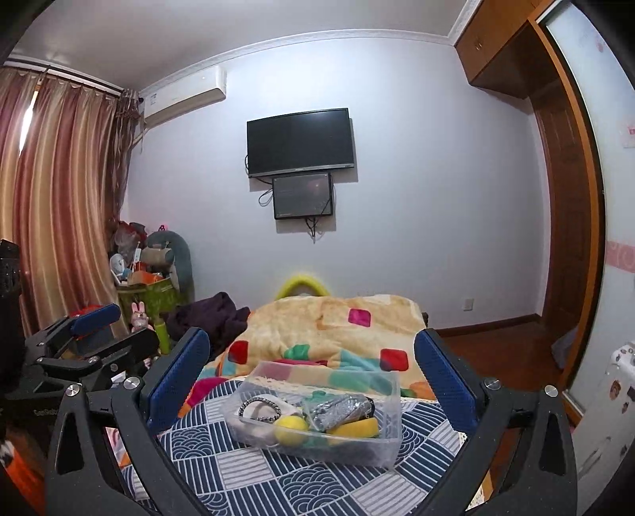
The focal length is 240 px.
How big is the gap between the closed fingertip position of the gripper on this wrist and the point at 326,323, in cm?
75.2

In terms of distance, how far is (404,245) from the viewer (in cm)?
159.3

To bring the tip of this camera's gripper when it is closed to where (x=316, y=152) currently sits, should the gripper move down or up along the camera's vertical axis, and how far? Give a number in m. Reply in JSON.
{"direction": "up", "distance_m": 0.769}

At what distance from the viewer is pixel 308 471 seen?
249 mm

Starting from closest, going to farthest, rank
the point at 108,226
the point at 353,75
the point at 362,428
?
1. the point at 362,428
2. the point at 353,75
3. the point at 108,226

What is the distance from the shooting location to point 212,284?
183.5 centimetres

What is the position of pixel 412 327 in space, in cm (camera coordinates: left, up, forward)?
(-37.7, -23.3, 82.7)

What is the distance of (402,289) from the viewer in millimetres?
1654

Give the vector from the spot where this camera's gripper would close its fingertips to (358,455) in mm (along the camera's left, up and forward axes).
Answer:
(-62, -213, 115)

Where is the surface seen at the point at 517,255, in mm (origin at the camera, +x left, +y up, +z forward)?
(-1681, 66, 1462)

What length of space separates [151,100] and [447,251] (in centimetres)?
279.4

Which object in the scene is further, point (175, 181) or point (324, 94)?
point (175, 181)

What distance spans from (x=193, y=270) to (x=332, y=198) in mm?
1227

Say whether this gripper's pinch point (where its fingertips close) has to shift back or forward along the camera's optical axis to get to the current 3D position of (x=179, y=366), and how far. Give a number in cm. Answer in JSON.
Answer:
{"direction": "back", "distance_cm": 4.1}

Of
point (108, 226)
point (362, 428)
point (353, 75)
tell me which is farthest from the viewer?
point (108, 226)

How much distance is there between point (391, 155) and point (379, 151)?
0.293 feet

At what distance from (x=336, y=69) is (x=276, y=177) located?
0.986 m

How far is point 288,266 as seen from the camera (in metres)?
1.732

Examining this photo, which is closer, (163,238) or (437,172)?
(437,172)

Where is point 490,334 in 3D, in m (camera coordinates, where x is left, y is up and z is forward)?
(-1.474, -0.575, 1.548)

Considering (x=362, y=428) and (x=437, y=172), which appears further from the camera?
(x=437, y=172)

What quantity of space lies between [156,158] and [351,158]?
1.675 metres

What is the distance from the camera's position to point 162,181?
1.747 m

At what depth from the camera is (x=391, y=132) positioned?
145.8 cm

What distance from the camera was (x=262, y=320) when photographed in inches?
36.61

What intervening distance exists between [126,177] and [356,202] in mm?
2096

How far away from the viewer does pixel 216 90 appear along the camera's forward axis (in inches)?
57.18
